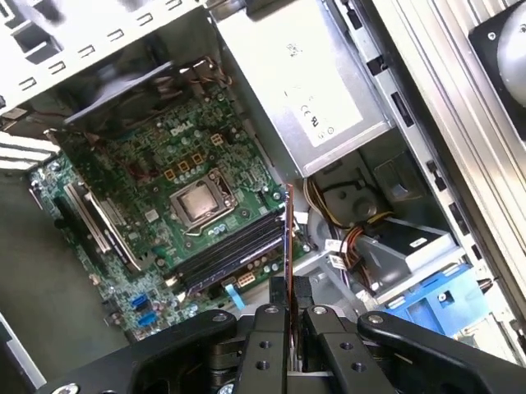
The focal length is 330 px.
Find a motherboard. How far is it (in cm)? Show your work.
Pixel: (167, 209)
Edge pixels: (79, 259), (261, 156)
Apparent span = sqrt((261 - 79)^2 + (259 - 156)^2) = 209 px
Physical span: about 24.5 cm
Distance = focal length * physical span / apparent span = 330 * 24.5 / 209 = 38.7 cm
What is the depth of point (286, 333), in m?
0.102
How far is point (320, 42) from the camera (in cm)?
23.7
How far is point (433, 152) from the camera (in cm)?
23.4
